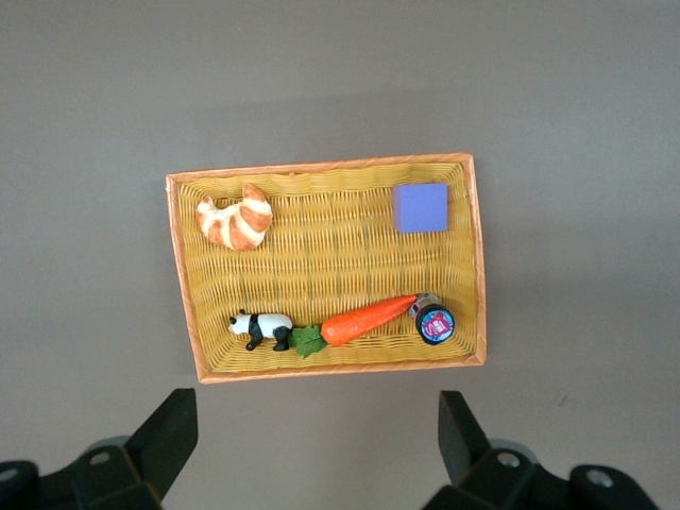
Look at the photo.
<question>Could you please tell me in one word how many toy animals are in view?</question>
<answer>One</answer>
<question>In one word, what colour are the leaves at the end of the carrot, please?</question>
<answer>Green</answer>
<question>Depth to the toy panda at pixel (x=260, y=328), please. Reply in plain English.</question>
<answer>58.2 cm, roughly.</answer>
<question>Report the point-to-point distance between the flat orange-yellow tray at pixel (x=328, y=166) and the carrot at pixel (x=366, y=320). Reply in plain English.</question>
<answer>About 21.8 cm.</answer>
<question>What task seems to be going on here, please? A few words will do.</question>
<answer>Sorting or picking up small objects</answer>
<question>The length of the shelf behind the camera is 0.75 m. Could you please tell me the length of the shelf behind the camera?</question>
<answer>The shelf behind the camera is 0.75 m long.</answer>
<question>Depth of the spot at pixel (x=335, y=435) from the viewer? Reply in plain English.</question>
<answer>64.2 cm.</answer>
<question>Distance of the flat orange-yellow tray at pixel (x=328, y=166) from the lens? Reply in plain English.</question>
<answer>Its depth is about 52.7 cm.</answer>
